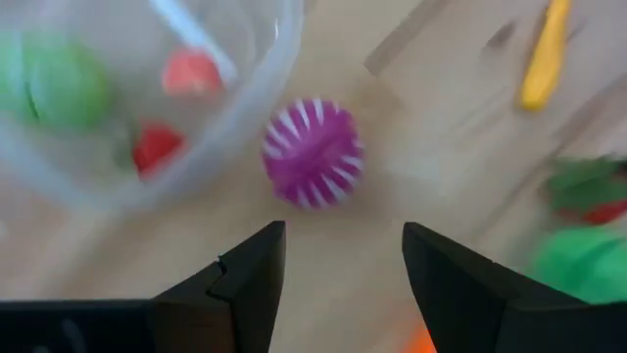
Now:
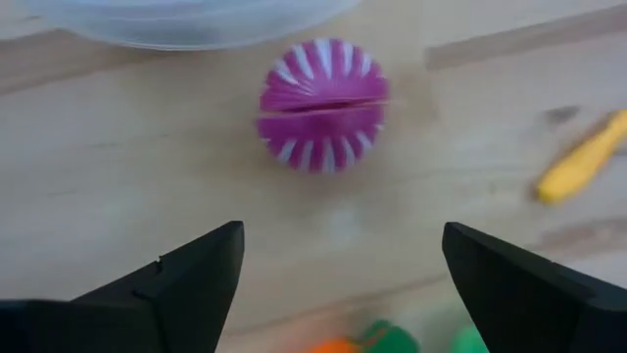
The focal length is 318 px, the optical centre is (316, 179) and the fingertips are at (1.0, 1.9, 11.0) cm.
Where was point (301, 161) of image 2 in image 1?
[315, 202]
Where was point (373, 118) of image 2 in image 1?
[350, 139]
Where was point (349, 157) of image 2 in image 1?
[349, 179]
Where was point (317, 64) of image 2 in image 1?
[287, 133]
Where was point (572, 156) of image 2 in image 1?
[535, 56]
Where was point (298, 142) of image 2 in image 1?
[305, 191]
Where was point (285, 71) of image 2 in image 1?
[271, 149]
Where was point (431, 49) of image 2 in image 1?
[367, 59]
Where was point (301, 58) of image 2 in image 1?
[276, 135]
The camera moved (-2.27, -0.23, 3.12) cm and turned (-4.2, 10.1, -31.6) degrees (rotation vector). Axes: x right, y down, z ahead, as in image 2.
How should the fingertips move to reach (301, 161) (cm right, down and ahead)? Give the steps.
Match in image 1: (315, 202)
Lens distortion: small
With the camera's turn undone = (315, 202) rotated by (4.2, -10.1, 31.6) degrees = (255, 161)
Disparity in x = 255 - 301 = -46 px
Pixels from centre = 255 - 316 = -61 px
Depth = (focal length * move right - pixels from centre * move ahead) / disparity = (318 * (-2.27) - (-61) * 3.12) / (-46) = (-721.86 - (-190.32)) / (-46) = -531.54 / (-46) = 11.6 cm
Right of the camera = (x - centre x) * depth / focal length = (301 - 316) * 11.6 / 318 = -0.5 cm
Down from the camera = (y - centre y) * depth / focal length = (161 - 179) * 11.6 / 318 = -0.7 cm
From the fingertips = (right, down, depth) - fingertips = (-0.5, -0.7, 11.6) - (1.0, 1.9, 11.0) = (-1.5, -2.6, 0.6) cm
Between the fingers? no
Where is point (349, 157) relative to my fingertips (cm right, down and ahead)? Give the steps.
Match in image 1: (349, 179)
Lens distortion: small
With the camera's turn undone = (349, 179) rotated by (4.2, -10.1, 31.6) degrees = (297, 159)
Disparity in x = 297 - 349 = -52 px
Pixels from centre = 297 - 316 = -19 px
Depth = (focal length * move right - pixels from centre * move ahead) / disparity = (318 * (-2.27) - (-19) * 3.12) / (-52) = (-721.86 - (-59.28)) / (-52) = -662.58 / (-52) = 12.7 cm
Right of the camera = (x - centre x) * depth / focal length = (349 - 316) * 12.7 / 318 = 1.3 cm
Down from the camera = (y - centre y) * depth / focal length = (157 - 179) * 12.7 / 318 = -0.9 cm
From the fingertips = (right, down, depth) - fingertips = (1.3, -0.9, 12.7) - (1.0, 1.9, 11.0) = (0.3, -2.8, 1.7) cm
Between the fingers? no
